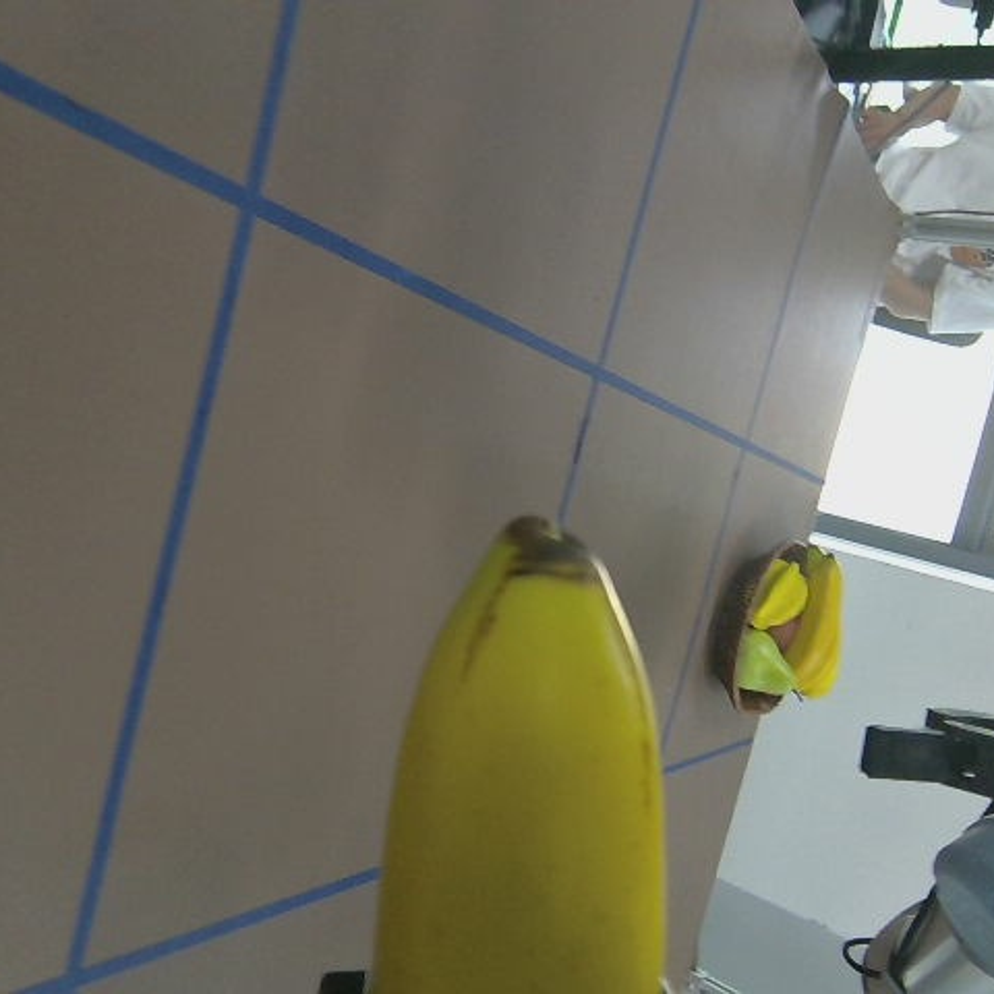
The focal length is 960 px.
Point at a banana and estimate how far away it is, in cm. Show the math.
Pixel: (527, 843)
Opposite edges: (400, 755), (659, 755)
Span in the image = 659 - 400 = 259 px
True span ≈ 3.5 cm
Distance from the camera = focal length * true span / span in the image = 960 * 3.5 / 259 = 13.0 cm
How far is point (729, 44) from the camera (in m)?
0.818
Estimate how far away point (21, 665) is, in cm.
42.3
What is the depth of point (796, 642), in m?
1.196
